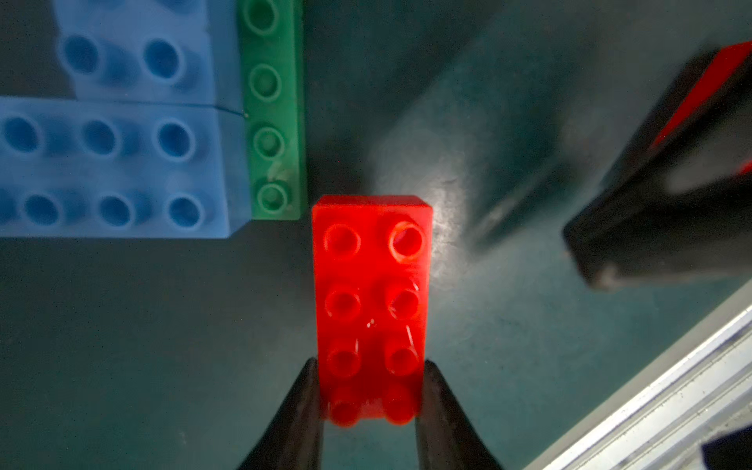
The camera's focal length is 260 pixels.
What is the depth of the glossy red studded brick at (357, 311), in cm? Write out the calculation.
Physical size ≈ 3.6 cm
Opposite edges: (316, 311), (427, 311)
Size in the image = 427 - 316 = 111 px
Depth = focal length · physical size / size in the image = 260 · 3.6 / 111 = 8.4 cm
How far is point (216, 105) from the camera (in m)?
0.065
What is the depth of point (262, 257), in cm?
11.2
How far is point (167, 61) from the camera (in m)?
0.063
